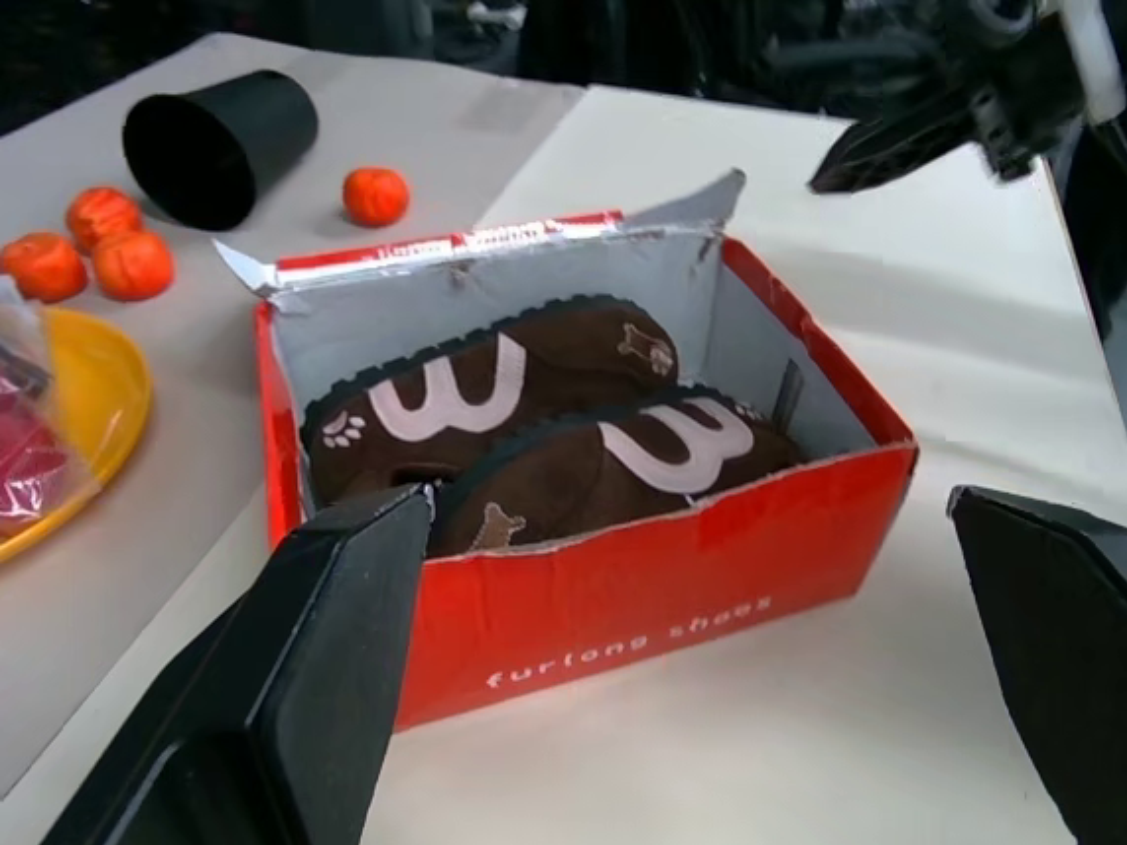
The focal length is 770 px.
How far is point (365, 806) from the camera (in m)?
0.076
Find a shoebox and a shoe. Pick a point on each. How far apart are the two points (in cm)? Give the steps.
Shoebox: at (515, 621), depth ≈ 23.3 cm
Shoe: at (418, 418), depth ≈ 27.5 cm
Gap across the image ≈ 7.6 cm
Depth gap = 27.5 - 23.3 = 4.2 cm
Total distance = √(gap across the image² + depth gap²) = √(7.6² + 4.2²) = 8.7 cm
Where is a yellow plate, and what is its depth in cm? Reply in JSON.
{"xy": [103, 383], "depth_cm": 36.0}
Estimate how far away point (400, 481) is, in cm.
26.9
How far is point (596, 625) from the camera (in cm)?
25.1
